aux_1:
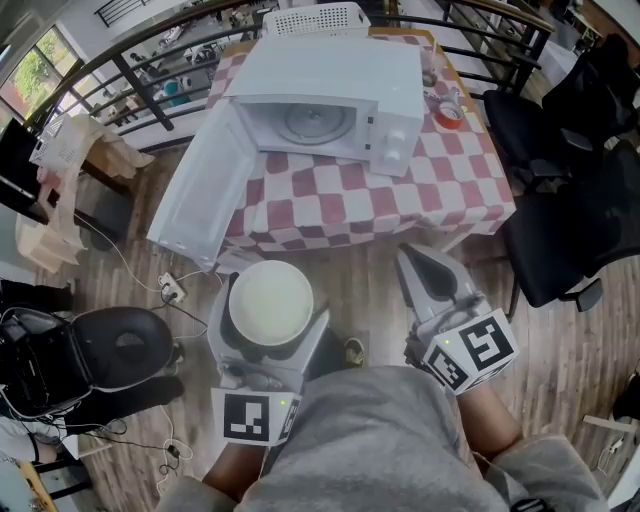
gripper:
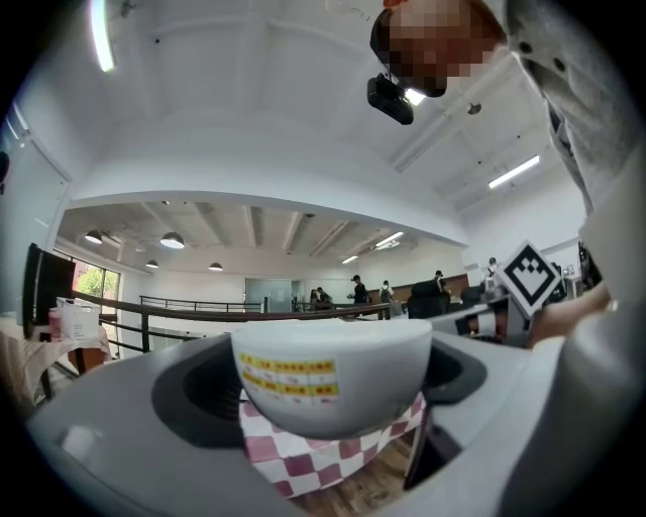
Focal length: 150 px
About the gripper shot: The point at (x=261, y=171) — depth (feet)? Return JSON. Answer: {"estimate_ft": 5.1}
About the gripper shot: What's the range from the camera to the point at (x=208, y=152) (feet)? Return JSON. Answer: {"estimate_ft": 4.5}
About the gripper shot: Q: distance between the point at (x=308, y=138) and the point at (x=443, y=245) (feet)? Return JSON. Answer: {"estimate_ft": 16.1}
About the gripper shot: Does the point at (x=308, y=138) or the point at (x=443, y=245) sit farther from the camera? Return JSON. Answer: {"estimate": "point at (x=443, y=245)"}
